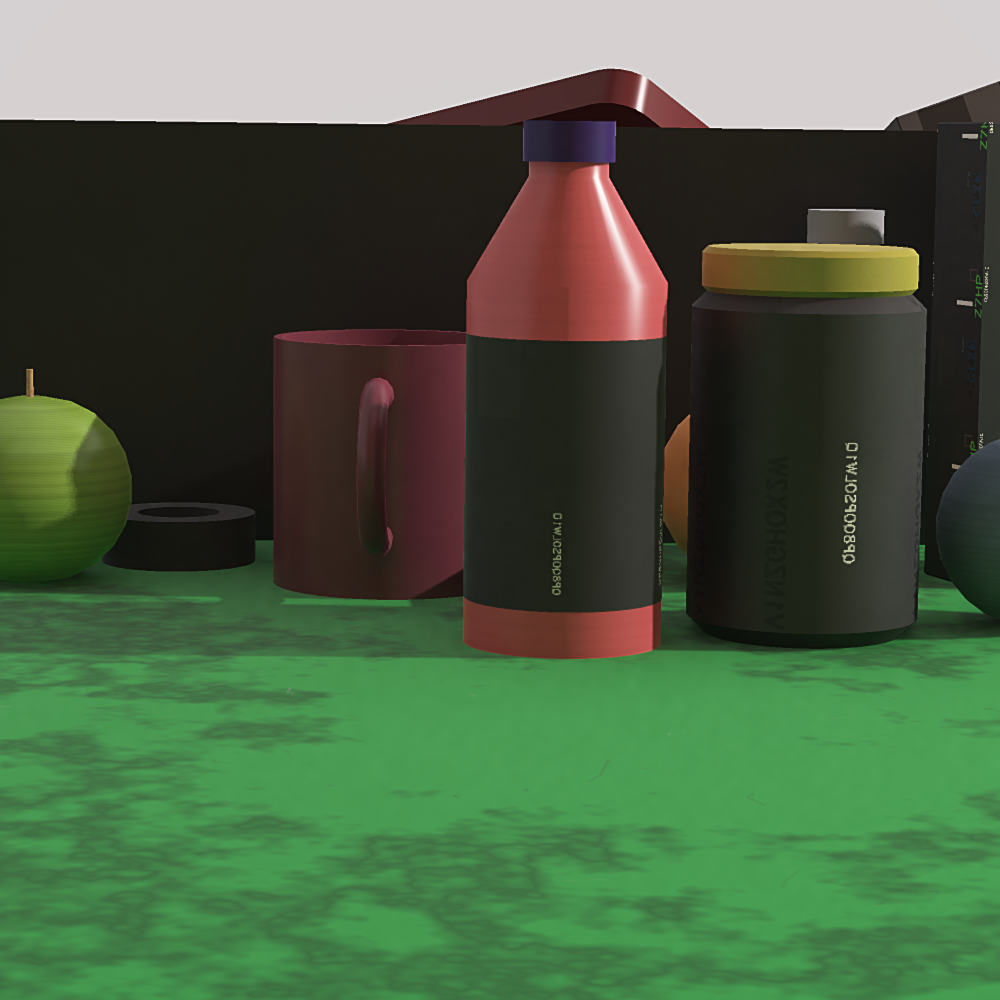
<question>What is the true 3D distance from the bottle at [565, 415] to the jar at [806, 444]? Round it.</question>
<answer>0.08 m</answer>
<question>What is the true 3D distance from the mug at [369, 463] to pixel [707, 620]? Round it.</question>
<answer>0.13 m</answer>
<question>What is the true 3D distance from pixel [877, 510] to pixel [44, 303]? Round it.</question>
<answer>0.39 m</answer>
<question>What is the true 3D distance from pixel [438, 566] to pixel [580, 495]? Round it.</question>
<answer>0.13 m</answer>
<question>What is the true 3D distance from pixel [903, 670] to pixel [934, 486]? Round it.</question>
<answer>0.21 m</answer>
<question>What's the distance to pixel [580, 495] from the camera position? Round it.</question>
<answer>0.92 m</answer>
